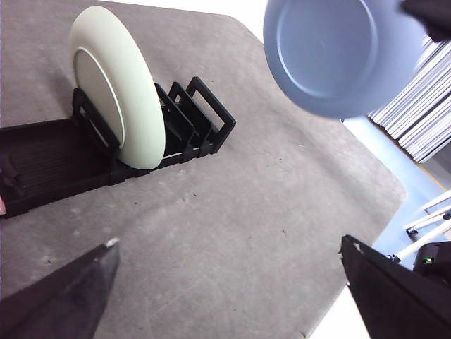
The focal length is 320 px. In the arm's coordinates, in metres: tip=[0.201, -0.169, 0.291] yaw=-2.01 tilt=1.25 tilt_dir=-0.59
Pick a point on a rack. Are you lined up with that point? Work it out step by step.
Rack: at (106, 156)
Going straight down, the gripper lands: below the image
Gap right in the image ≈ -0.083 m
Gap up in the image ≈ 0.257 m
Image right, in the arm's axes = (cos(yaw), sin(yaw)) = (cos(-2.01), sin(-2.01)) = (-0.425, -0.905)
Image up, in the arm's axes = (-sin(yaw), cos(yaw)) = (0.905, -0.425)
Move = gap right × image right + gap up × image up = -0.083 × (-0.425, -0.905) + 0.257 × (0.905, -0.425) = (0.268, -0.034) m
Target = tip + move = (0.201, -0.169) + (0.268, -0.034) = (0.469, -0.203) m
Distance to move = √(0.268² + (-0.034)²) = 0.270 m
Lined up (within 0.02 m)? 0.270 ≥ 0.02, so no
